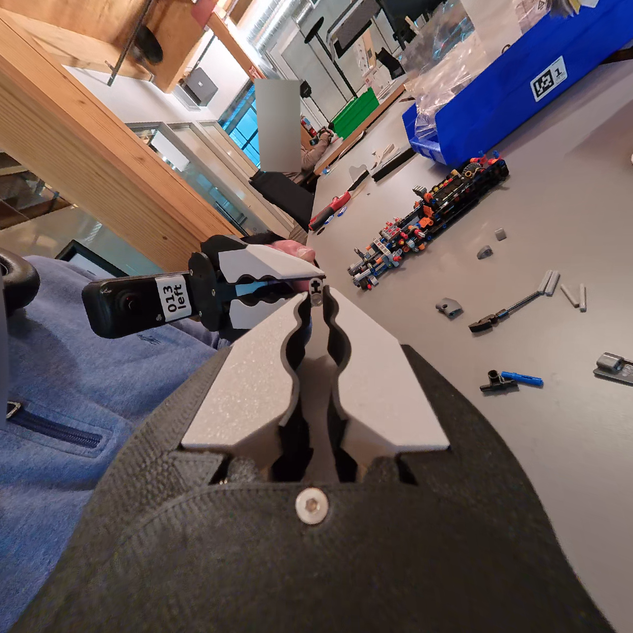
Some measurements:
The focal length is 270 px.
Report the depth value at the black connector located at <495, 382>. It's about 204 millimeters away.
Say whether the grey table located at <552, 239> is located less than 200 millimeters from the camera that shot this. No
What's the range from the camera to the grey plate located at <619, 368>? The camera is 163 millimeters from the grey plate located at <619, 368>.
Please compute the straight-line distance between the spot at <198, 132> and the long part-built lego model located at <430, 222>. Roughly 5631 millimeters.
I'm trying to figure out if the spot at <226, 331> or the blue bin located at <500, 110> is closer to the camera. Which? The spot at <226, 331> is nearer.
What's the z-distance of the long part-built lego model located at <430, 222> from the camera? 395 millimeters or so.
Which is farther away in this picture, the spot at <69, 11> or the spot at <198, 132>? The spot at <198, 132>.
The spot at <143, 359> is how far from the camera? That's 307 millimeters.
